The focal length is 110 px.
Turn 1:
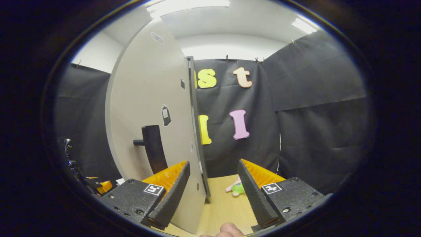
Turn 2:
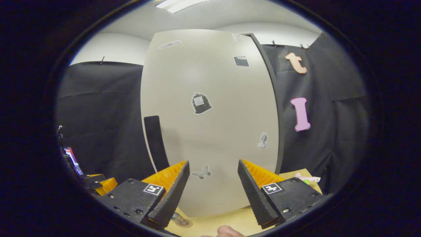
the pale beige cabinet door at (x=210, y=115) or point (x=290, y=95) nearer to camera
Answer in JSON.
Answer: {"answer": "pale beige cabinet door at (x=210, y=115)"}
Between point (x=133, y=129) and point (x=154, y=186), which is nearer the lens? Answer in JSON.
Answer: {"answer": "point (x=154, y=186)"}
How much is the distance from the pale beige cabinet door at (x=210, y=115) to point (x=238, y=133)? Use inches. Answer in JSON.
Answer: {"answer_in": 3.6}
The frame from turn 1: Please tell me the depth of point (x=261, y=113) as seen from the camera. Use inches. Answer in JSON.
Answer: {"answer_in": 34.6}
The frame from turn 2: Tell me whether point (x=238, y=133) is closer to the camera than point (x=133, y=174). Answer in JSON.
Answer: {"answer": true}
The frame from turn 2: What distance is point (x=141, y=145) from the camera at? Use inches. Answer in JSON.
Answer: {"answer_in": 29.7}
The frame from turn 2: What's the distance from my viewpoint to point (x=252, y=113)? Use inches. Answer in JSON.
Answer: {"answer_in": 10.6}
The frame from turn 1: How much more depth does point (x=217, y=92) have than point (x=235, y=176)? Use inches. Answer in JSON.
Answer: {"answer_in": 6.6}
